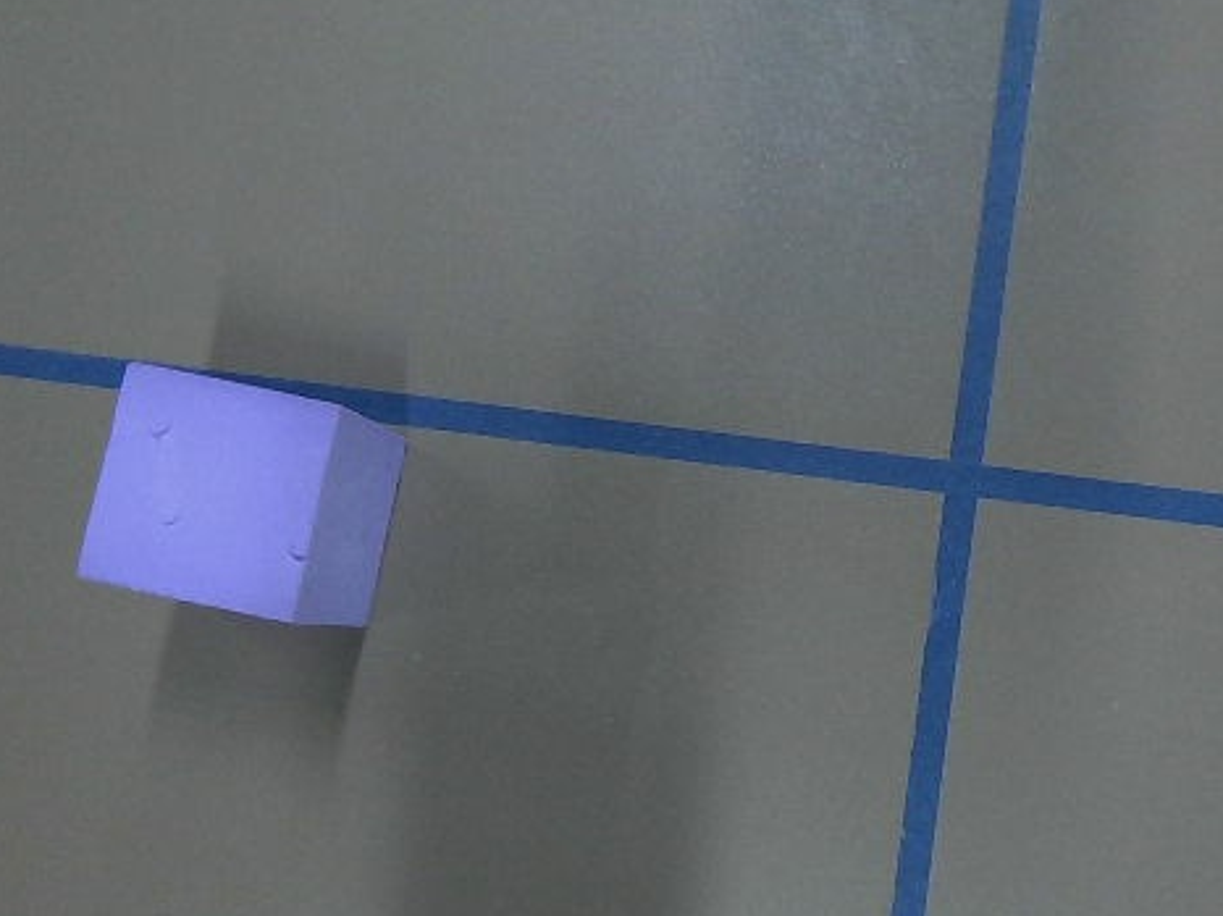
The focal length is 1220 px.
Measured across, the purple block comes to 3 inches.
By my estimate, the purple block is 13 inches from the camera.
